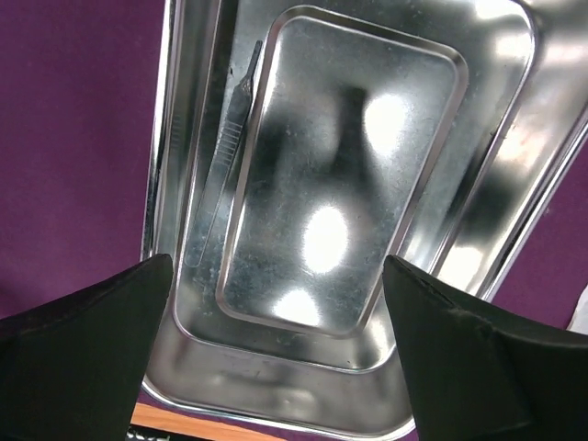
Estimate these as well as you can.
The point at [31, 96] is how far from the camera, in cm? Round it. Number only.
17
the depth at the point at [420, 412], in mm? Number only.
110
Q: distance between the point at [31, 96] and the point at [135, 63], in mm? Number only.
56
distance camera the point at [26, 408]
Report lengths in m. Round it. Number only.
0.07
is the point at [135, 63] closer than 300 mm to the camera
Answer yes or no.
Yes.
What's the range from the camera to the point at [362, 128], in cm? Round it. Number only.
18
